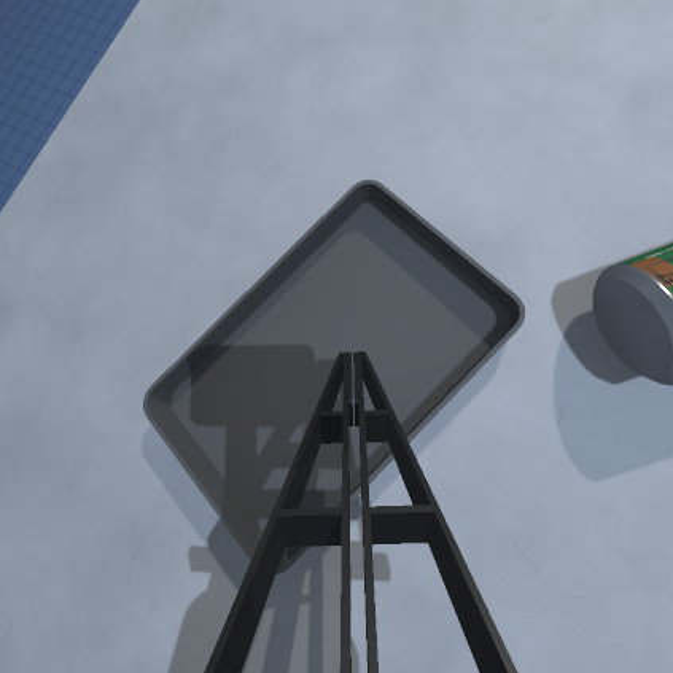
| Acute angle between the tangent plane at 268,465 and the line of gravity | 90 deg |
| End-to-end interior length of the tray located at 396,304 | 0.16 metres |
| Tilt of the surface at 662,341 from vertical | 0 deg |
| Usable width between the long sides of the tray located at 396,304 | 0.10 metres |
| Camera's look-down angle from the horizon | 76 deg |
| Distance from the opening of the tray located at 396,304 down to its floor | 0.02 metres |
